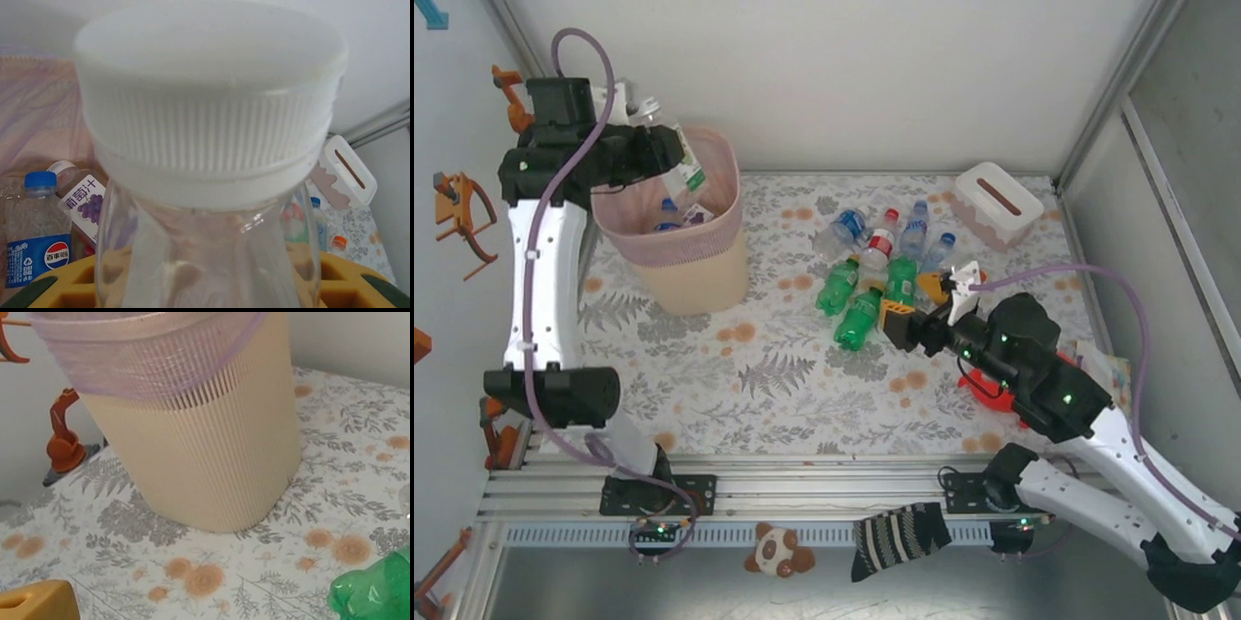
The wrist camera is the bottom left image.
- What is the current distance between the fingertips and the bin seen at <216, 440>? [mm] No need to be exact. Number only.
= 380
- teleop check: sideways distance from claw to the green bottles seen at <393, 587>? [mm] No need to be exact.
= right 124
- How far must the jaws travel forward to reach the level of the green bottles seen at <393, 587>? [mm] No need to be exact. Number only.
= 225
